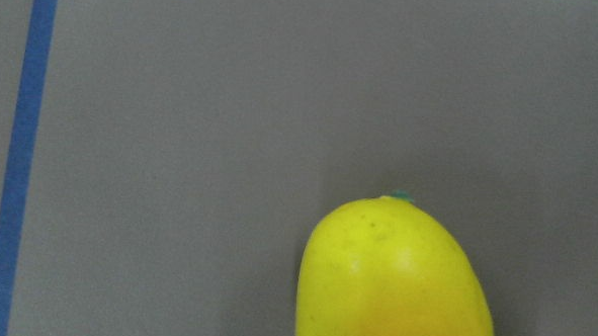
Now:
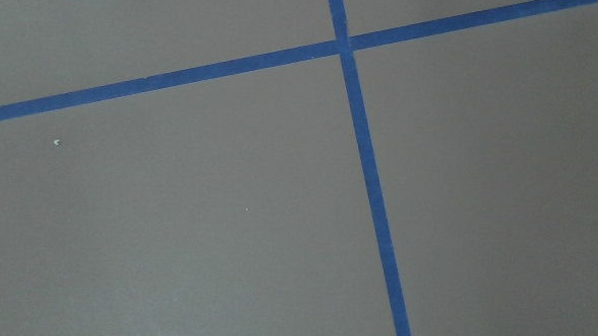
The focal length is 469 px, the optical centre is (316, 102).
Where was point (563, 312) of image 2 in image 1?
out of view
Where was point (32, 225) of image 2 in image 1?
out of view
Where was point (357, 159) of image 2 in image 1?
[12, 124]
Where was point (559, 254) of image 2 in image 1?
out of view
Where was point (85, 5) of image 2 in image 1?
out of view
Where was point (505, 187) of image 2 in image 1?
[236, 240]
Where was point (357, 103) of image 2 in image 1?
[43, 35]
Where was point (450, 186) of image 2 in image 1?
[147, 212]
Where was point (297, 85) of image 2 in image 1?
out of view
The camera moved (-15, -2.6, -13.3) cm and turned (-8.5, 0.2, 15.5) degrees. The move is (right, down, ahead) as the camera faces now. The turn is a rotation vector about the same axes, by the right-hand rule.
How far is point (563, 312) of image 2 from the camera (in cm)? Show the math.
In image 1: out of view, so can't triangulate
Estimated depth ≈ 32.6 cm
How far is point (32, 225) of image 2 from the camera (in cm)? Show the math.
In image 1: out of view, so can't triangulate
Estimated depth ≈ 33.3 cm
